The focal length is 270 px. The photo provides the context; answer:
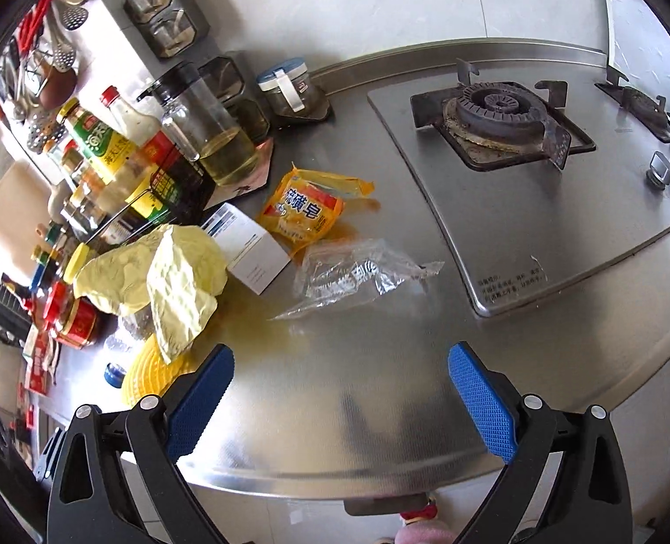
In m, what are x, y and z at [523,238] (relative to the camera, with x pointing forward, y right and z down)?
(0.168, 0.143, -0.025)

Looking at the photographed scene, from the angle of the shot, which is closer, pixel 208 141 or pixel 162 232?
pixel 162 232

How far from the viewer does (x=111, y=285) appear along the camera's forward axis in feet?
0.582

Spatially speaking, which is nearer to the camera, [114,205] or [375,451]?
[375,451]

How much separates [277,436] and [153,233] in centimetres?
21.3

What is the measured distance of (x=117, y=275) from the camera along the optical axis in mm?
184

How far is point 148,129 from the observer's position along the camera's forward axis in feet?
0.939

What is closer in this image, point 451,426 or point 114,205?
point 451,426

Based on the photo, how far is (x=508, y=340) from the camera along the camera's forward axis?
149 millimetres

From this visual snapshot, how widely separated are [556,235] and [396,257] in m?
0.135

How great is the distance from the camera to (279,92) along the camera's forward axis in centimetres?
34.9

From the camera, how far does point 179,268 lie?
15.2 centimetres

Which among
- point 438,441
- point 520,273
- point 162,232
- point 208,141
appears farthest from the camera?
point 208,141

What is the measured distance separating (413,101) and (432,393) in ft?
0.905

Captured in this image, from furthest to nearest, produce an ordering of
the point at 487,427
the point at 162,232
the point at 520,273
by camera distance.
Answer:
the point at 162,232 → the point at 520,273 → the point at 487,427

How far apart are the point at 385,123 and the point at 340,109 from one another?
0.404 ft

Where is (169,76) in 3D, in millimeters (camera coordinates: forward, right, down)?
(208, -195, -229)

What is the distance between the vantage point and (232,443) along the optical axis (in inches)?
6.82

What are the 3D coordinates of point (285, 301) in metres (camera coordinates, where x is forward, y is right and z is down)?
(0.226, -0.042, 0.025)

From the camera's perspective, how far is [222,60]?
0.971ft

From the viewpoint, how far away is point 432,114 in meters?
0.254

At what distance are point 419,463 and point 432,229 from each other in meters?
0.177

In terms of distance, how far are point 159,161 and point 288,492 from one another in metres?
0.410
